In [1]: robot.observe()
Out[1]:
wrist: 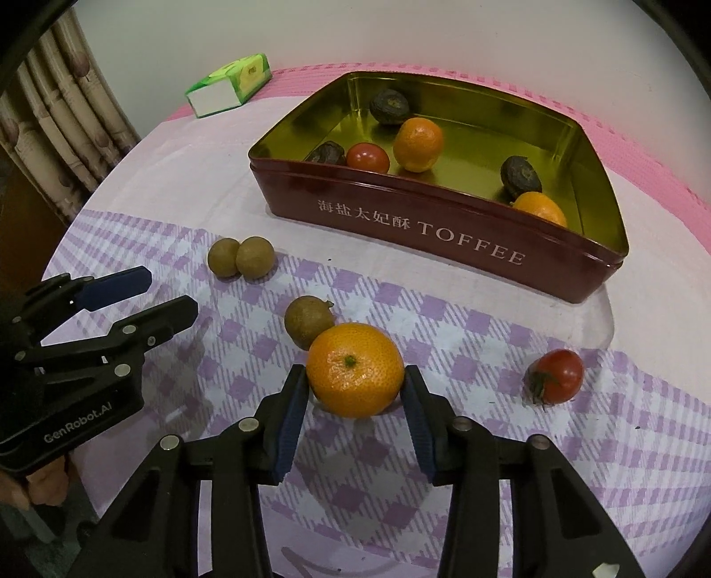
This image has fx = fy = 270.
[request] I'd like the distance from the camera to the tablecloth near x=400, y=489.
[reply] about 10.4 cm
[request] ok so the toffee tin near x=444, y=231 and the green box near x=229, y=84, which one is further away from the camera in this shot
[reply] the green box
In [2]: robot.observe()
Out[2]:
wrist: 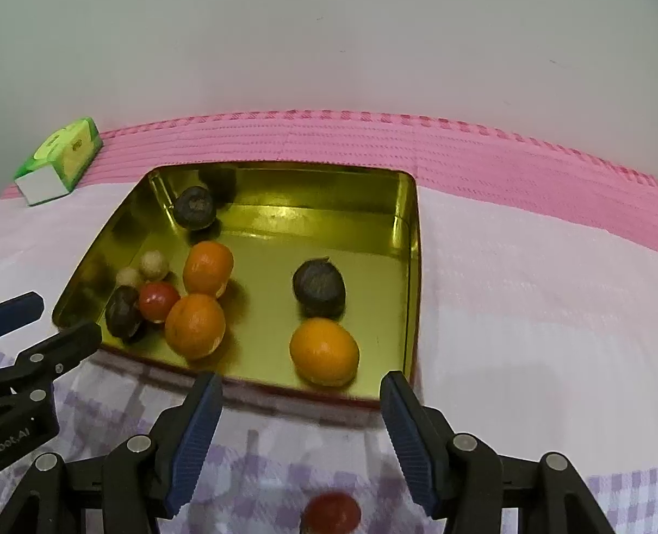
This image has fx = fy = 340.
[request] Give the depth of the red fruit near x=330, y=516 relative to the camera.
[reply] about 12.6 cm
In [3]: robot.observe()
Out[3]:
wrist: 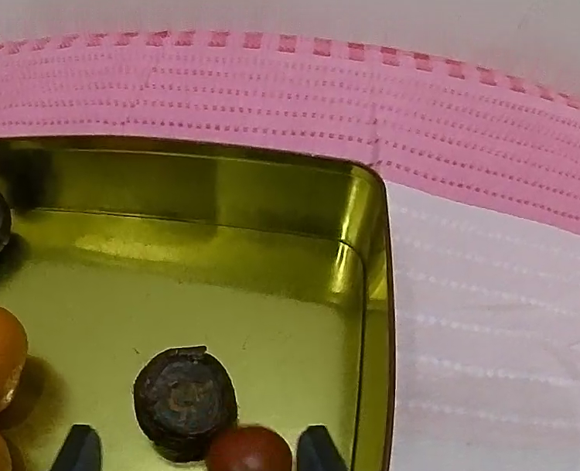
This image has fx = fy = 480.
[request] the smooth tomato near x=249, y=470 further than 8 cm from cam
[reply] yep
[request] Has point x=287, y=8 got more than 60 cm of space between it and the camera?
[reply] nope
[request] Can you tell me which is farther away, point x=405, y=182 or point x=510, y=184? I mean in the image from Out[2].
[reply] point x=510, y=184
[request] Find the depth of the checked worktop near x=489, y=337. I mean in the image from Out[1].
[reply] about 13.0 cm
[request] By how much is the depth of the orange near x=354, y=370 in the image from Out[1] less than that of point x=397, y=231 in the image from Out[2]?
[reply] 17.0 cm
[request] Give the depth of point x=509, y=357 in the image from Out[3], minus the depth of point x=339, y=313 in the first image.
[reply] 4.1 cm
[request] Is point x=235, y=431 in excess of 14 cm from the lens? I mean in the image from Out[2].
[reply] yep
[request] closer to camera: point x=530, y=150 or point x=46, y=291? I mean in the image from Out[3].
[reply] point x=46, y=291
